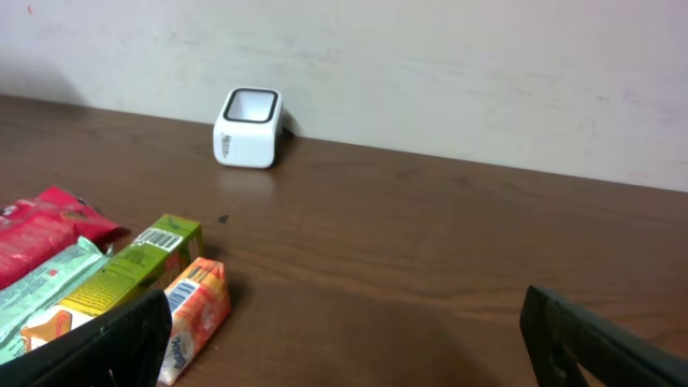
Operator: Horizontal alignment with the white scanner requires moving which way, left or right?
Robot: left
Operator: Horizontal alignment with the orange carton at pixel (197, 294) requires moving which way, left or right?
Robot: left
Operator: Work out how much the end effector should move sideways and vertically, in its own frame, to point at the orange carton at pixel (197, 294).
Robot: 10.0 centimeters left / 9.2 centimeters down
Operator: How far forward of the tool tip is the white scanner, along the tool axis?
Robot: 40.4 centimeters
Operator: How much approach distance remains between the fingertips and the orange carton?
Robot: 11.6 centimeters
